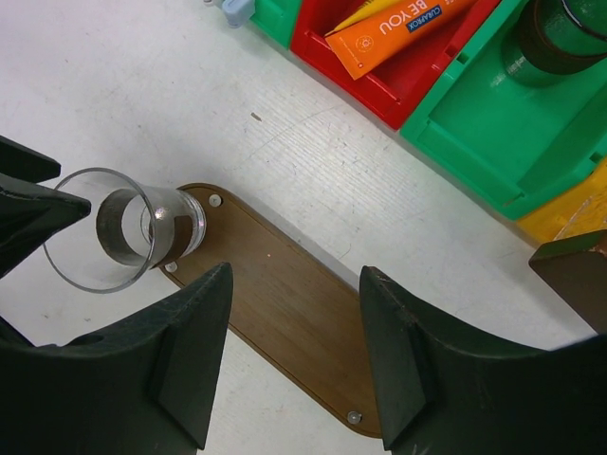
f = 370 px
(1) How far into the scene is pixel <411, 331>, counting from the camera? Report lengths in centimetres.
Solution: That's 8.2cm.
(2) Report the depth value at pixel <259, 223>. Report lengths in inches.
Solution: It's about 13.4in away.
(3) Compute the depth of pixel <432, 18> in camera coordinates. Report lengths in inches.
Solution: 11.7in, roughly.
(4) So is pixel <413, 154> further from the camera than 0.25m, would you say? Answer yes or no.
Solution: Yes.
